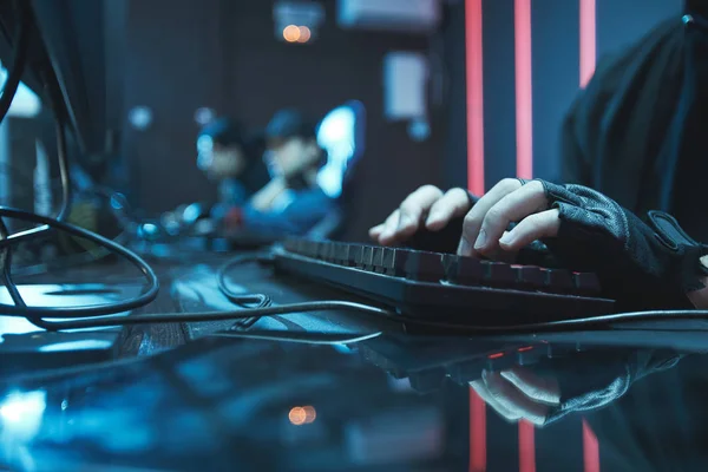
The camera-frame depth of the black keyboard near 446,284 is 0.488 m.
